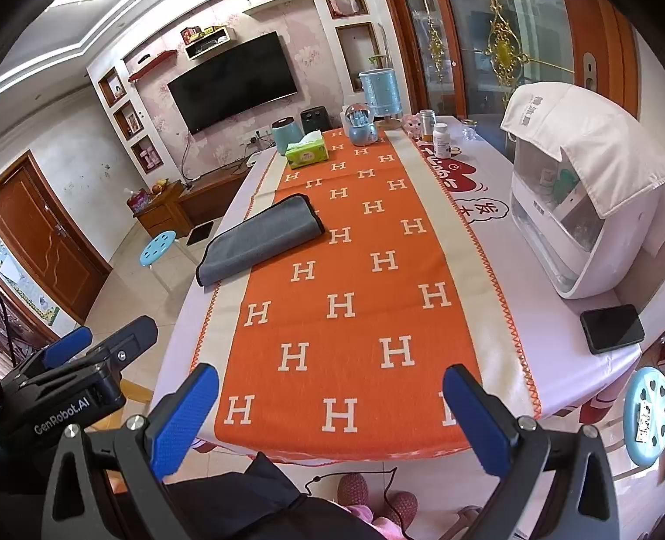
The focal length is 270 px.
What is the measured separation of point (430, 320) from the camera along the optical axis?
0.361 m

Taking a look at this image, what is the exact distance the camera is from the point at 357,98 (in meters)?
1.926

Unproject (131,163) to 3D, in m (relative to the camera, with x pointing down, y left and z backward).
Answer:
(-1.589, 2.865, -2.816)

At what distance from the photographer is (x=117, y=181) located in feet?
8.788

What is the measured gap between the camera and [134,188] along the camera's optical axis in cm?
287.9

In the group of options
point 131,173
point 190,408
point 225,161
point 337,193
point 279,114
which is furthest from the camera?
point 131,173

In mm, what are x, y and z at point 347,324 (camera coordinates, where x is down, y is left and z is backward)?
(81, -23, -392)

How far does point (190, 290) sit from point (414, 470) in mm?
959

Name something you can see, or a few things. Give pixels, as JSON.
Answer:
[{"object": "black phone", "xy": [612, 328]}, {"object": "white appliance", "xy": [578, 193]}]

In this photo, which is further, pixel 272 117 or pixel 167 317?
pixel 272 117

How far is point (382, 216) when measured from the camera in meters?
0.553

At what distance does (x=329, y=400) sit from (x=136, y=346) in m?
0.261

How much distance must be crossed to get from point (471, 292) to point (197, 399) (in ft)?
1.286

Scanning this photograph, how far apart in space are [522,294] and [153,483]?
46.1 cm

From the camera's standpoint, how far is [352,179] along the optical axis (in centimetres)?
69.8

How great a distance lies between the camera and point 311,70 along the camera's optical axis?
180.5 cm

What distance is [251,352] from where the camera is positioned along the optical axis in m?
0.398

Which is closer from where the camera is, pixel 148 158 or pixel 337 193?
pixel 337 193
